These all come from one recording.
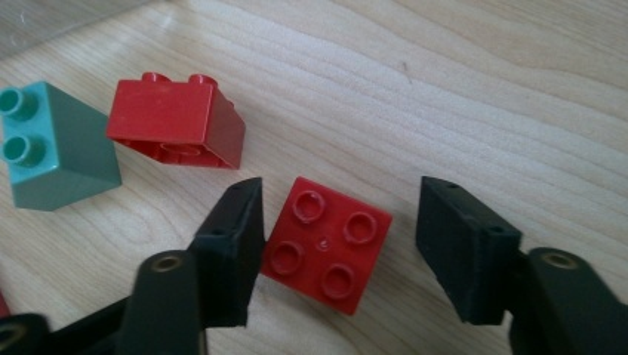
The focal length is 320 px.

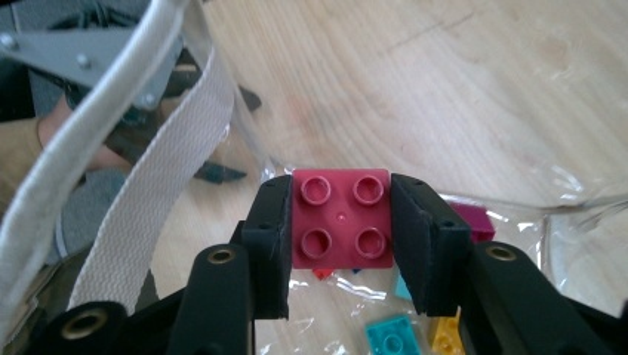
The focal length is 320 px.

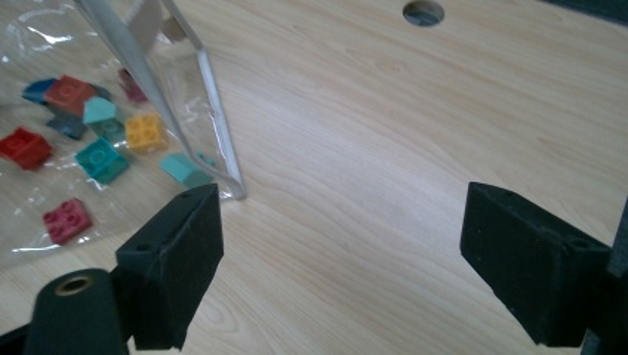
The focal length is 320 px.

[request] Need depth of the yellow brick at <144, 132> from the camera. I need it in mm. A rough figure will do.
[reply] 311mm.
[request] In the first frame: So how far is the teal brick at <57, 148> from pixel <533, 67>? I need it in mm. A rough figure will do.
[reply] It's about 166mm.
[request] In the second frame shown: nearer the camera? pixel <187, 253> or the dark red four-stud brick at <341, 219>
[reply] It's the dark red four-stud brick at <341, 219>.
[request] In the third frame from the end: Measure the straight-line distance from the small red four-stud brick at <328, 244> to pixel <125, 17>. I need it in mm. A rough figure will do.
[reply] 134mm or so.
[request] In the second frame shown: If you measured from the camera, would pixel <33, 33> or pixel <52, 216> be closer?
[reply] Going with pixel <52, 216>.
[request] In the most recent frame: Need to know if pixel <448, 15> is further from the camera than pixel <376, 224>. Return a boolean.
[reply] true
